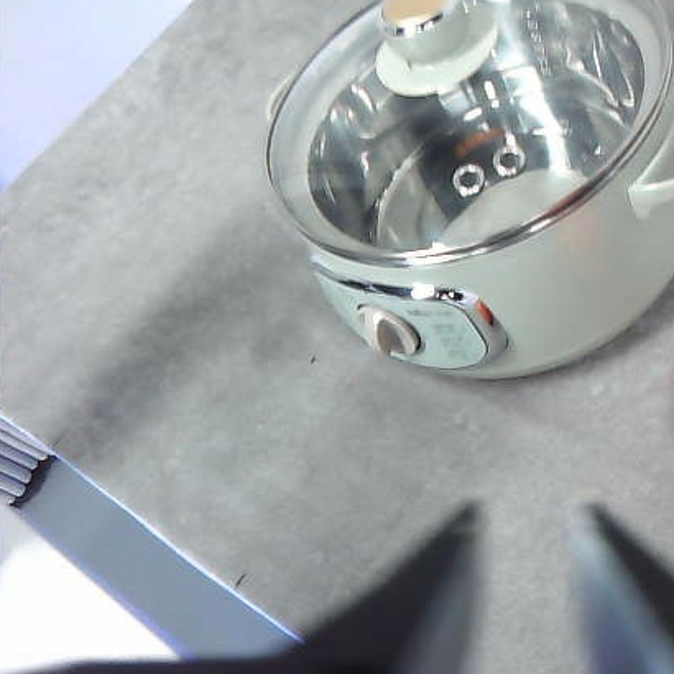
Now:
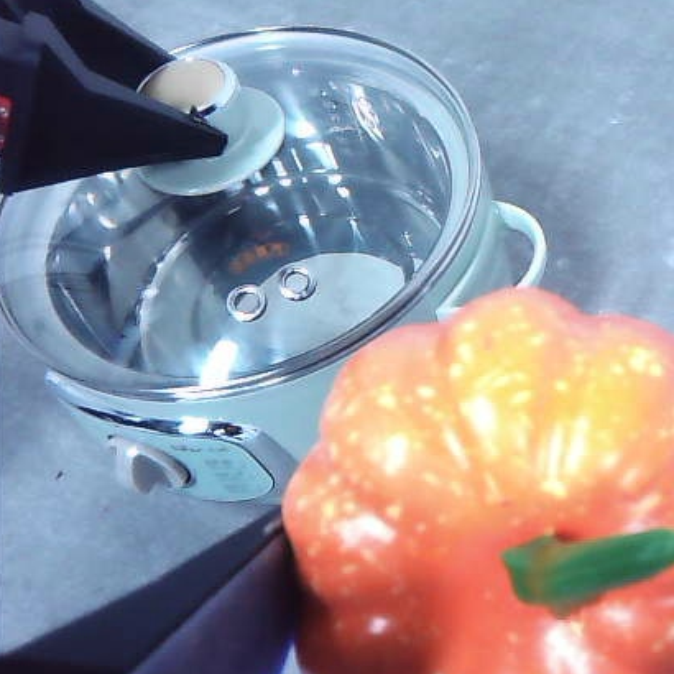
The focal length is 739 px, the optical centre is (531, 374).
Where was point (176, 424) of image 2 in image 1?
[410, 290]
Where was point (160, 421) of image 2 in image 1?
[397, 288]
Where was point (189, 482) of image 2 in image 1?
[419, 348]
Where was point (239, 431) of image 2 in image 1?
[460, 297]
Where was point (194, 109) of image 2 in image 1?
[426, 17]
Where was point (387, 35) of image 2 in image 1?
out of view
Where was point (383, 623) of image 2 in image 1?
moved
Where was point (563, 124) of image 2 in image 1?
out of view
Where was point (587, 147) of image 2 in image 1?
out of view
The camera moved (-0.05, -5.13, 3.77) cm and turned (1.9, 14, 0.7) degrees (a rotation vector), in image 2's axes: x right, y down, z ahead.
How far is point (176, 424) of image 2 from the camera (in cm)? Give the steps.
Match in image 1: (410, 290)
Lens distortion: small
With the camera's turn undone = (410, 290) rotated by (-1.9, -14, -0.7) degrees = (213, 312)
Parallax in y = 312 − 424 = -112 px
Pixels from centre = 312 − 374 = -62 px
Depth = (focal length × move down − pixels from centre × move ahead) / parallax = (739 × (-5.13) − (-62) × 3.77) / (-112) = (-3791.07 − (-233.74)) / (-112) = -3557.33 / (-112) = 31.8 cm
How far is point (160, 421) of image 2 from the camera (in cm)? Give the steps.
Match in image 1: (397, 288)
Lens distortion: small
With the camera's turn undone = (397, 288) rotated by (-1.9, -14, -0.7) degrees = (197, 310)
Parallax in y = 310 − 421 = -111 px
Pixels from centre = 310 − 374 = -64 px
Depth = (focal length × move down − pixels from centre × move ahead) / parallax = (739 × (-5.13) − (-64) × 3.77) / (-111) = (-3791.07 − (-241.28)) / (-111) = -3549.79 / (-111) = 32.0 cm
